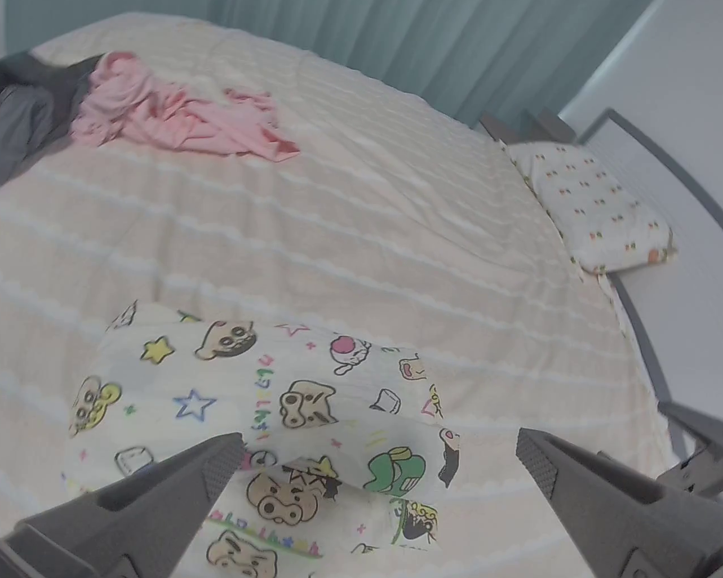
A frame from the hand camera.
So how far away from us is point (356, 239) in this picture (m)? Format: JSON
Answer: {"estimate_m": 0.390}
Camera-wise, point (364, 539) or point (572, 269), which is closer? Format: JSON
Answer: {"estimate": "point (364, 539)"}
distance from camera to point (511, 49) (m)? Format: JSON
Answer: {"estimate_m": 1.041}
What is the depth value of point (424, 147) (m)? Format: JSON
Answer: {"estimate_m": 0.703}
